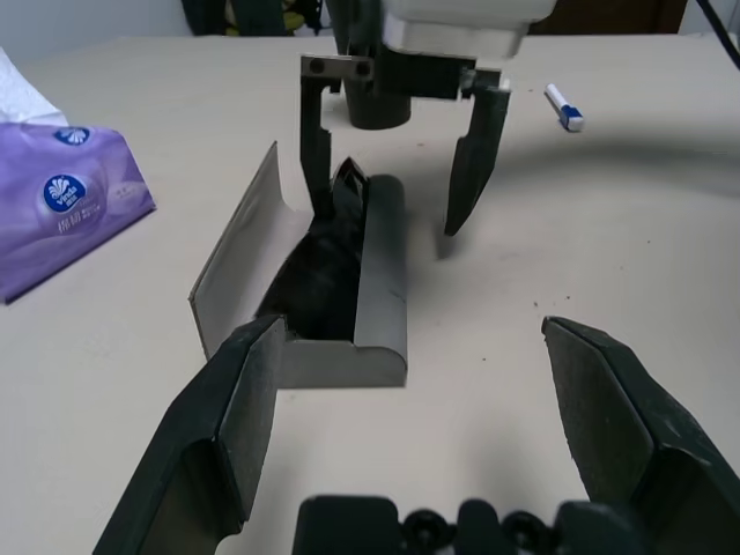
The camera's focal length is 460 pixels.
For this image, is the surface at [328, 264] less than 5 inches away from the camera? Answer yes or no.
No.

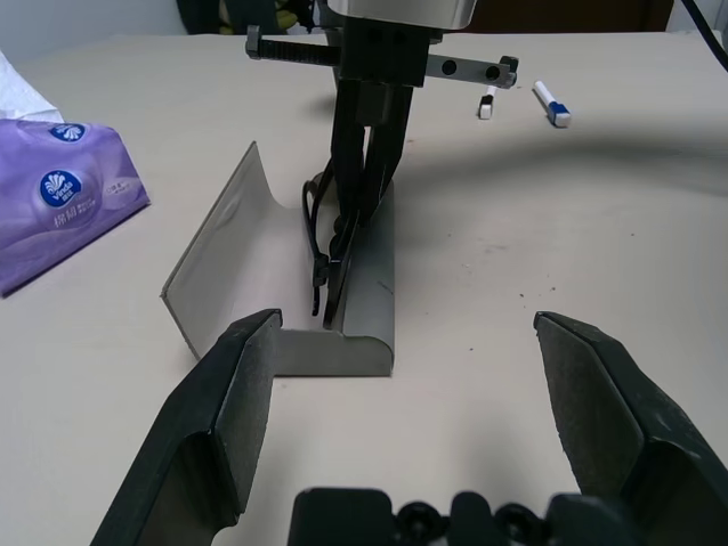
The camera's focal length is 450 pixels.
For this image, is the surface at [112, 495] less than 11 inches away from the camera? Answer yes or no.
Yes.

